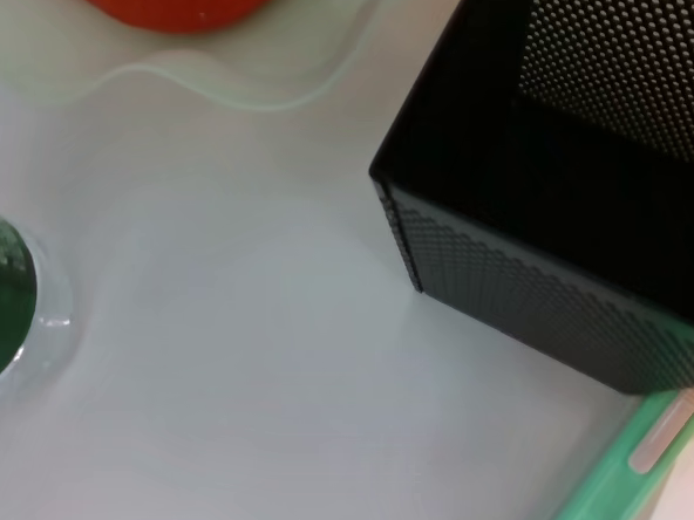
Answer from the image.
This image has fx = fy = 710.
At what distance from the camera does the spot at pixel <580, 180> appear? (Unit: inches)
The depth is 8.6 inches.
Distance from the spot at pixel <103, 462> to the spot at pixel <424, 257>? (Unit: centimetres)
About 12.7 centimetres, straight-line.
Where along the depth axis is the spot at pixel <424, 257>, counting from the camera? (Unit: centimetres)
It's about 16.7 centimetres away.
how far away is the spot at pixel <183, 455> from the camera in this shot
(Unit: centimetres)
Depth: 22.2 centimetres.
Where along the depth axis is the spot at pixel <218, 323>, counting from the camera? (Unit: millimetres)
Looks like 230 millimetres.
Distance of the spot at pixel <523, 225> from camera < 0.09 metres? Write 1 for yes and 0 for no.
0
